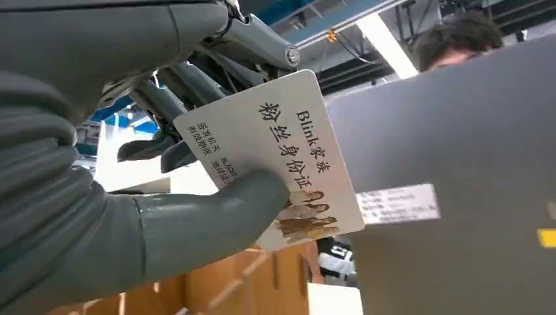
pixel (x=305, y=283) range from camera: 21.5 centimetres
